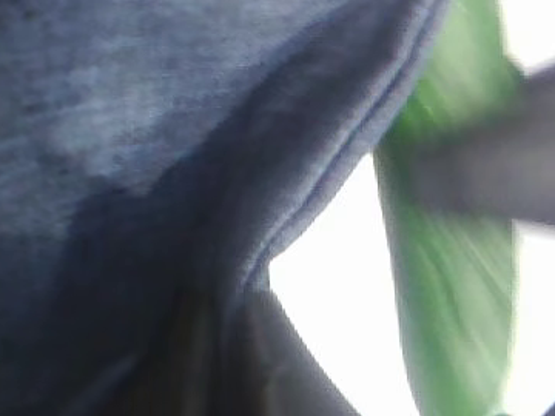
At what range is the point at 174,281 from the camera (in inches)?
5.05

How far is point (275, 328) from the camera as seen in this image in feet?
0.339

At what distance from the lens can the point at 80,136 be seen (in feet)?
0.384

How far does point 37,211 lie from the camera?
11.5 centimetres

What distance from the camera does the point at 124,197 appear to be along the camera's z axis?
0.400ft

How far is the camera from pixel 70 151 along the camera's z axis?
11.6cm

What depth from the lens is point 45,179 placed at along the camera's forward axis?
0.115 m
